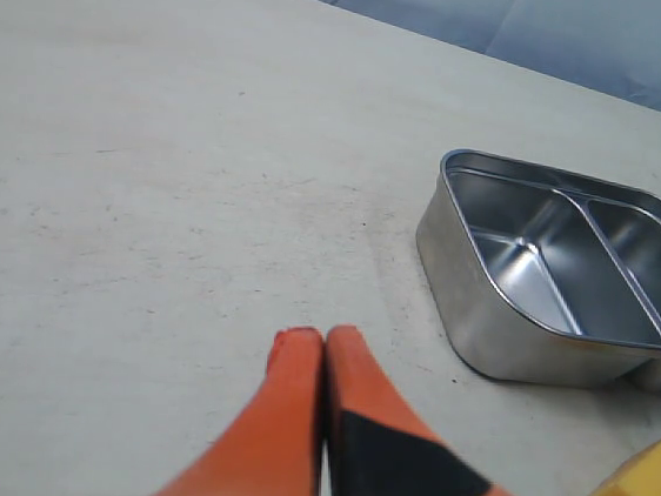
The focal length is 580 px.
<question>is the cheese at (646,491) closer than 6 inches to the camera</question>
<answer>No.</answer>
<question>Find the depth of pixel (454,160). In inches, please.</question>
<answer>14.4 inches or so.</answer>
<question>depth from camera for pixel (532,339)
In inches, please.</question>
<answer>Somewhere near 11.4 inches.</answer>
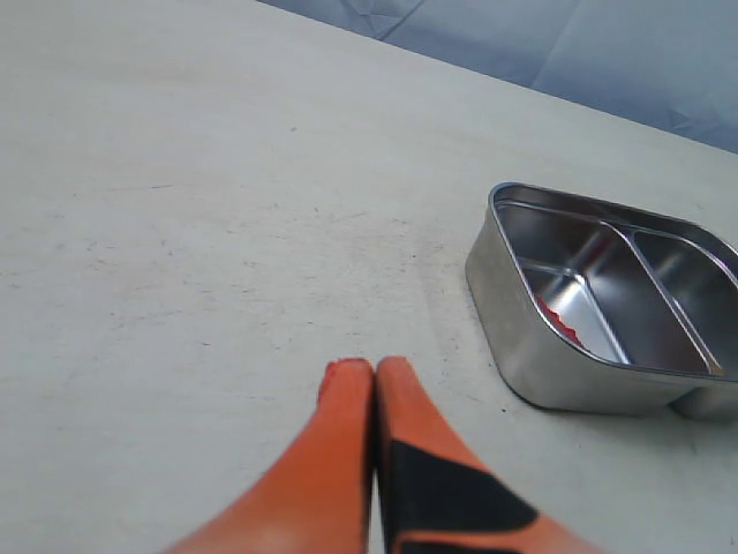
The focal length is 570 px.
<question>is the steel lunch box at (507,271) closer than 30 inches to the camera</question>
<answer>Yes.</answer>
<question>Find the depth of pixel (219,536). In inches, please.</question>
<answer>2.4 inches or so.</answer>
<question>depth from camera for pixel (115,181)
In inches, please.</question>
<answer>Somewhere near 13.0 inches.</answer>
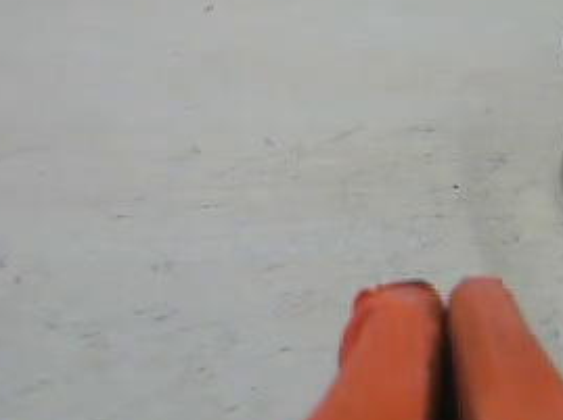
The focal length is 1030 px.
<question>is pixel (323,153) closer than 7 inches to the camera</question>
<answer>No.</answer>
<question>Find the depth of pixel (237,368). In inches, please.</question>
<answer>12.5 inches or so.</answer>
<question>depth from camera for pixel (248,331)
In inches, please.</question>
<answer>Somewhere near 12.9 inches.</answer>
